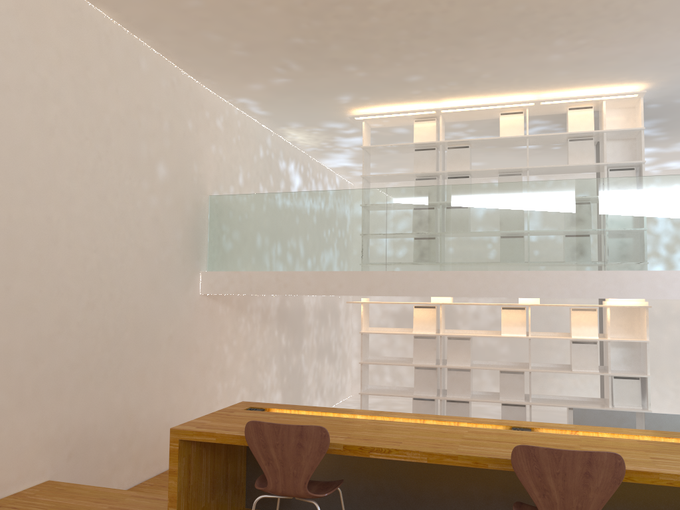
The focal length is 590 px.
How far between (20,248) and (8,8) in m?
1.48

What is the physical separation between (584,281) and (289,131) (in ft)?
13.6

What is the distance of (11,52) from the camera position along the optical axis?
365cm

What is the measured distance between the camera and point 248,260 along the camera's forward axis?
5.74 metres

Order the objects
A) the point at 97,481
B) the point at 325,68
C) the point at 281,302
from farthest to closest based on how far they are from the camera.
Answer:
1. the point at 281,302
2. the point at 325,68
3. the point at 97,481

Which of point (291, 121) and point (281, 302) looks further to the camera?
point (281, 302)

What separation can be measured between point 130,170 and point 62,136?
29.2 inches

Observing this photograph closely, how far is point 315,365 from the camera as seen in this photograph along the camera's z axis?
29.1 feet

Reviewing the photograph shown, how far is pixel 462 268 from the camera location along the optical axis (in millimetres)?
5127

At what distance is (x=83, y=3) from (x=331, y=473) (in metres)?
3.66

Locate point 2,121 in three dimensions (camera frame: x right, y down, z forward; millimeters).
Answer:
(-2054, -810, 3581)

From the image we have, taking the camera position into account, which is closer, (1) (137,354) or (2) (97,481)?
(2) (97,481)

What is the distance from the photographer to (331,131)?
7.41m

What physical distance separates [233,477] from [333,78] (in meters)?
3.76

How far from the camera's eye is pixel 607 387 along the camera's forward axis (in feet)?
18.9

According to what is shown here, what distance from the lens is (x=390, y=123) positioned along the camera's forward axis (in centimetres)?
678

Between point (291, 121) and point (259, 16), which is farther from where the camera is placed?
point (291, 121)

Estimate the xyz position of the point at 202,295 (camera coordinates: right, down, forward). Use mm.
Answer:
(-1351, 402, 5800)

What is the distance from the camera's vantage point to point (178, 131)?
214 inches

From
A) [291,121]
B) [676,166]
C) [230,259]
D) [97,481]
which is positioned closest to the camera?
[97,481]

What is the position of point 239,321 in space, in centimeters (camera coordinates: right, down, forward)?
(-112, 74, 654)

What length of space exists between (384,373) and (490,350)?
75.3 inches

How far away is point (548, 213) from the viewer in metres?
4.95
